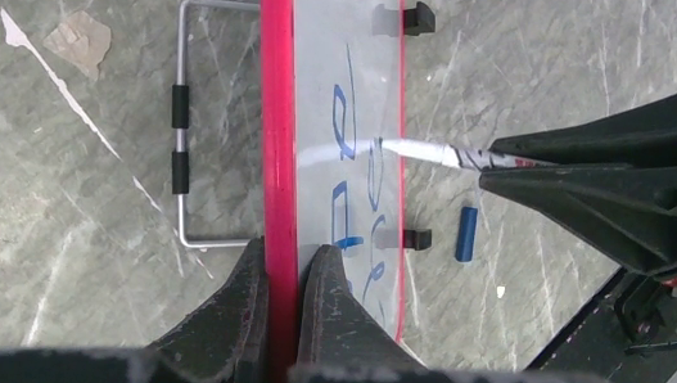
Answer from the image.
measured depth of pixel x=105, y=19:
32cm
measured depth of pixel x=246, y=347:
8cm
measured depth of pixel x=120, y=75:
32cm
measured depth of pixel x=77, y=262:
32cm
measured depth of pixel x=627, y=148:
21cm
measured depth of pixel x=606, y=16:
48cm
